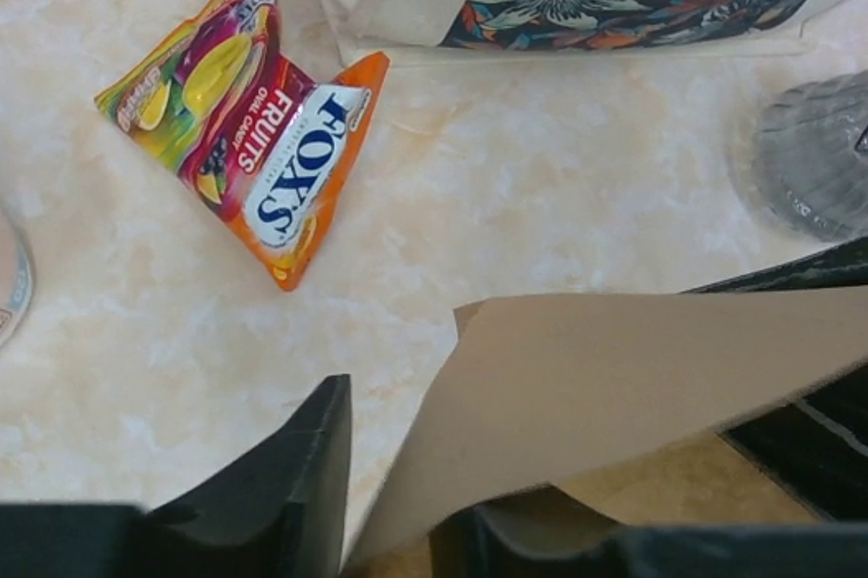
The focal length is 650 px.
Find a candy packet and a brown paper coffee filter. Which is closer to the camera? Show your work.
Candy packet: pixel (262, 140), depth ≈ 31.7 cm
Brown paper coffee filter: pixel (559, 387), depth ≈ 11.6 cm
Comparison: 11.6 < 31.7
Closer: brown paper coffee filter
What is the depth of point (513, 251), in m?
0.396
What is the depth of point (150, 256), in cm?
36.5
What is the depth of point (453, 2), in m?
0.331
